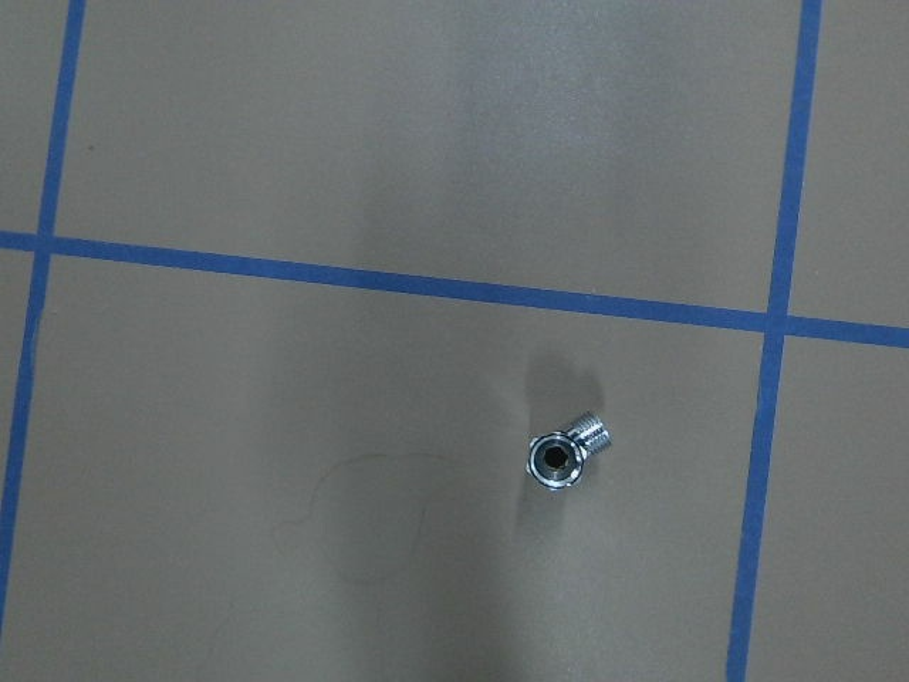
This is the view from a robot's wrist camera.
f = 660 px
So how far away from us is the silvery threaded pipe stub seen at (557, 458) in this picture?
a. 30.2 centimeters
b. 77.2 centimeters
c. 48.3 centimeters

a.

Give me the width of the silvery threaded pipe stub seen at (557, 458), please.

2.2 centimeters

